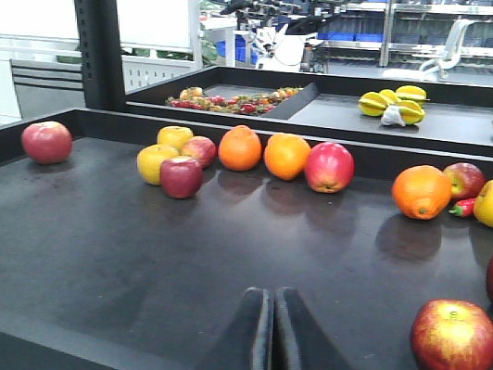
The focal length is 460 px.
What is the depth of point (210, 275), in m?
0.62
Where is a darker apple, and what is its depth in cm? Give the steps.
Location: (47, 141)
Opposite edges: (44, 121), (50, 163)
Apparent size = √((50 − 44)² + (163 − 121)²) = 42 px
Physical size ≈ 8.9 cm
Distance = focal length × physical size ÷ apparent size = 460 × 8.9 ÷ 42 = 97.5 cm
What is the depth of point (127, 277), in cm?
61.1
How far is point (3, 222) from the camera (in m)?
0.74
